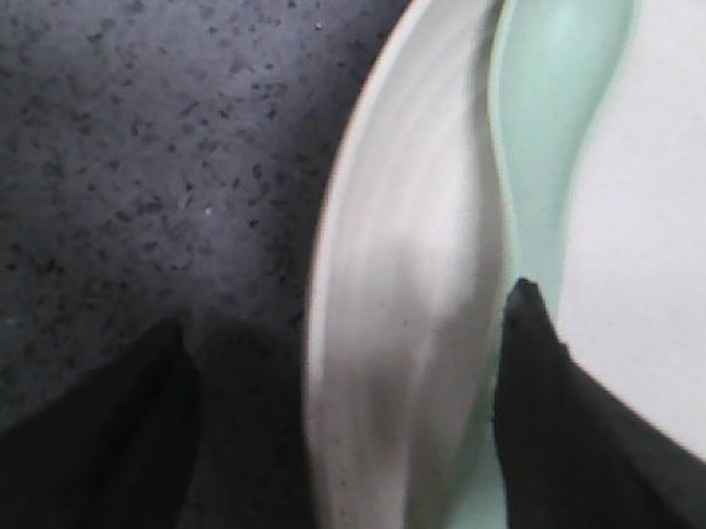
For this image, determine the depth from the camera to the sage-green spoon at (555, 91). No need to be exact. Seen from the camera, the sage-green spoon at (555, 91) lies at a depth of 16 cm.
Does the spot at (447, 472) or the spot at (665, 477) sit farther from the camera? Between the spot at (447, 472) and the spot at (665, 477), the more distant from the lens is the spot at (447, 472).
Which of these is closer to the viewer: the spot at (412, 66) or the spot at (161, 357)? Between the spot at (412, 66) and the spot at (161, 357), the one closer to the camera is the spot at (161, 357).
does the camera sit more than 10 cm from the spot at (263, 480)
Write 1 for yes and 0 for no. 1
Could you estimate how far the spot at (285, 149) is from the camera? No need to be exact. Seen from the camera, the spot at (285, 149) lies at a depth of 15 cm.
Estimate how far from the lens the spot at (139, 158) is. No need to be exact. The camera is separated from the spot at (139, 158) by 13 cm.
